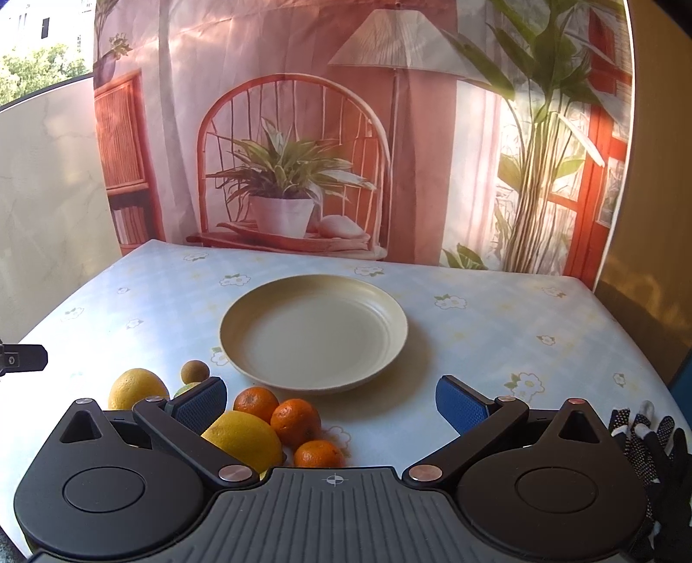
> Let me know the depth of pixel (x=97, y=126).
Approximately 58.7 centimetres.
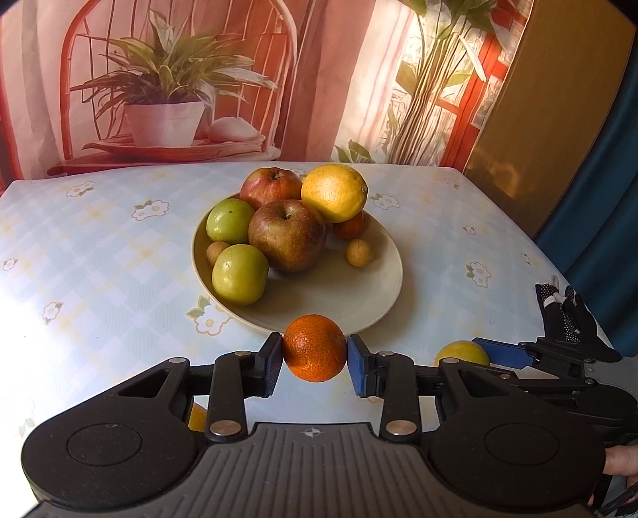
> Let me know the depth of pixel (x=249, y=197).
Approximately 27.8 centimetres.
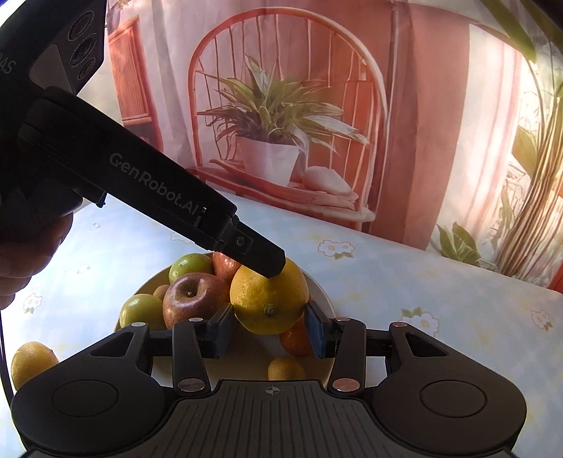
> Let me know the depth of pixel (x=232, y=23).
Approximately 33.2 centimetres.
